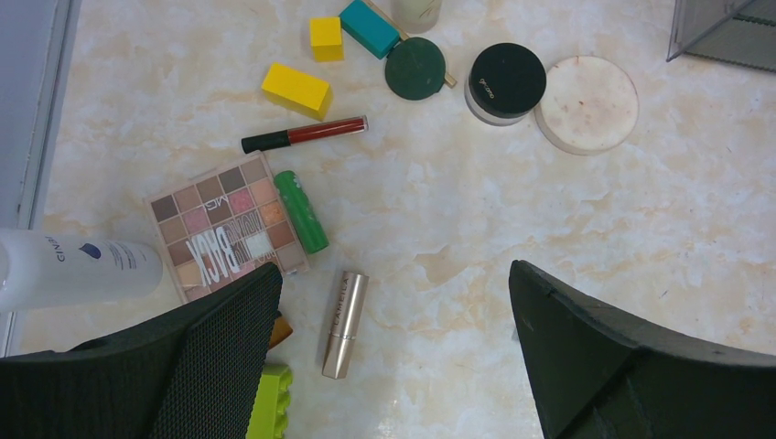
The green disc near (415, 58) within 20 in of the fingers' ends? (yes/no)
Yes
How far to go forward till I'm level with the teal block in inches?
I'd say 10.3 in.
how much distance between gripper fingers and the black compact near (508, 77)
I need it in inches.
The black compact near (508, 77) is 9.3 in away.
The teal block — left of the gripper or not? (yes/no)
Yes
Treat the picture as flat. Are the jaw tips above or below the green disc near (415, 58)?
In the picture, the jaw tips are below the green disc near (415, 58).
